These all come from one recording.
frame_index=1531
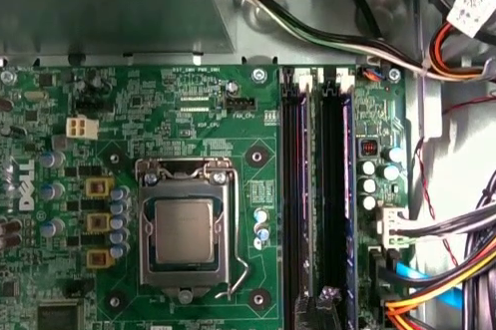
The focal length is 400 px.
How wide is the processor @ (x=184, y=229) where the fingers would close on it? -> about 1.2 inches
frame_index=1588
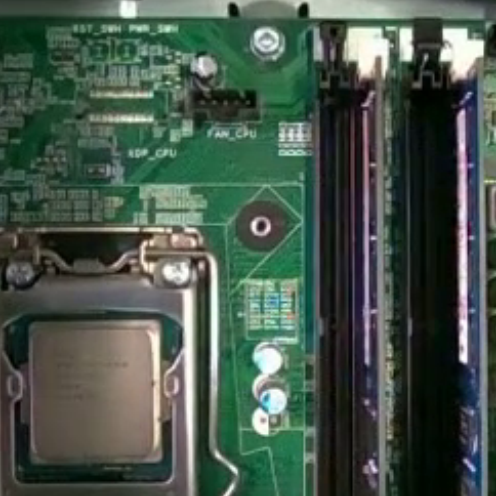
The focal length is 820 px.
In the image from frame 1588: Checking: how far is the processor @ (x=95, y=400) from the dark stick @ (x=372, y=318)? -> about 2.6 inches
